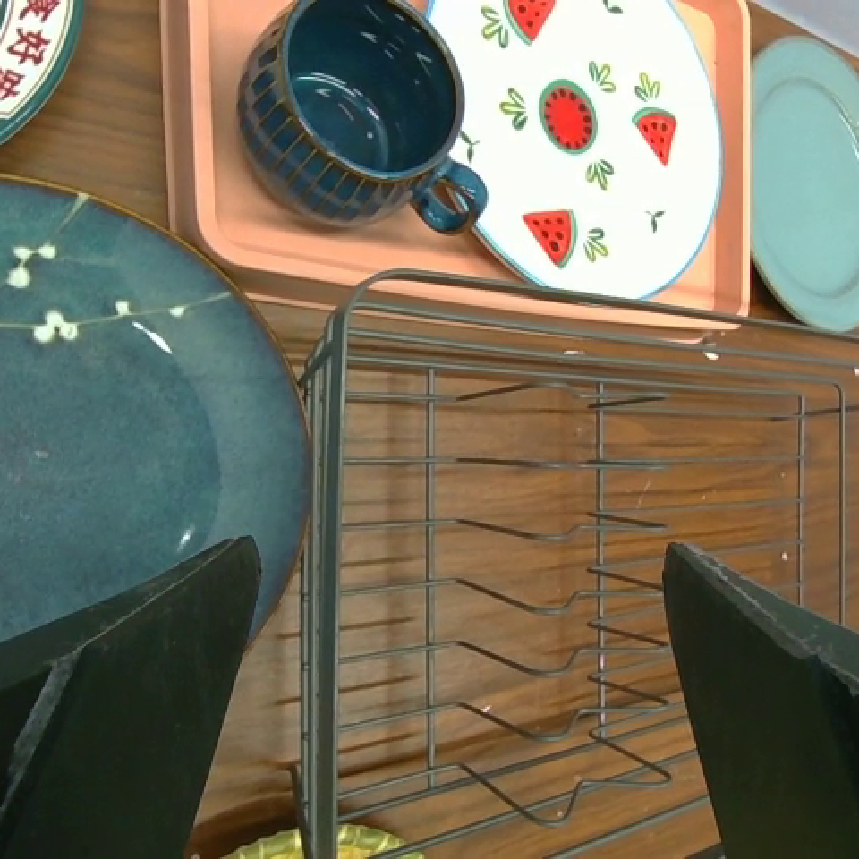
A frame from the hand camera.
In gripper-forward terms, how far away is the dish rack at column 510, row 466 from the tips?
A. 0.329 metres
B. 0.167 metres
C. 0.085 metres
B. 0.167 metres
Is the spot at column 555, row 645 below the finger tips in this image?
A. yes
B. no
A. yes
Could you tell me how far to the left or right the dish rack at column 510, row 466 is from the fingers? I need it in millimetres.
right: 17 millimetres
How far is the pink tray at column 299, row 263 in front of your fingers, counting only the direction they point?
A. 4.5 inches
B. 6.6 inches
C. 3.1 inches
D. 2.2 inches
B. 6.6 inches
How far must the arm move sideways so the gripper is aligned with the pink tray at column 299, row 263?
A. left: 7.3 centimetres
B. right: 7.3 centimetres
A. left: 7.3 centimetres
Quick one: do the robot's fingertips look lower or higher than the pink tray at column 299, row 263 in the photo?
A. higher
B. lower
B. lower
